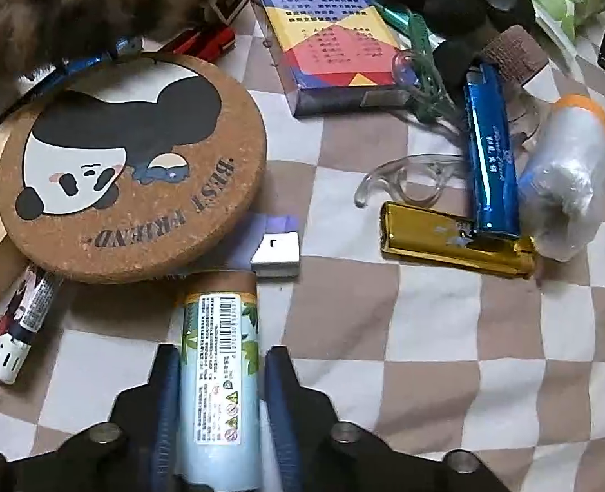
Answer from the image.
**Question:** What's the z-distance of the point at (399, 456) from the camera?
A: 0.276 metres
B: 0.075 metres
C: 0.144 metres
D: 0.039 metres
**Answer:** B

**Question:** Compute the depth of the point at (24, 140) in camera coordinates.
A: 0.235 metres
B: 0.115 metres
**Answer:** B

**Question:** I'd like the distance from the camera to the point at (3, 149).
A: 0.040 metres
B: 0.024 metres
C: 0.113 metres
D: 0.067 metres
**Answer:** C

**Question:** Can you tell how far the point at (107, 219) is from the camera?
A: 0.108 metres
B: 0.053 metres
C: 0.026 metres
D: 0.013 metres
**Answer:** A

**Question:** how far away is the point at (107, 219) from the point at (259, 427)
A: 0.130 metres
B: 0.076 metres
**Answer:** B

**Question:** Report the depth value at the point at (259, 427).
A: 0.105 metres
B: 0.198 metres
**Answer:** A

**Question:** At what distance from the camera does the point at (154, 322) appear?
A: 0.072 metres
B: 0.040 metres
C: 0.022 metres
D: 0.130 metres
**Answer:** D

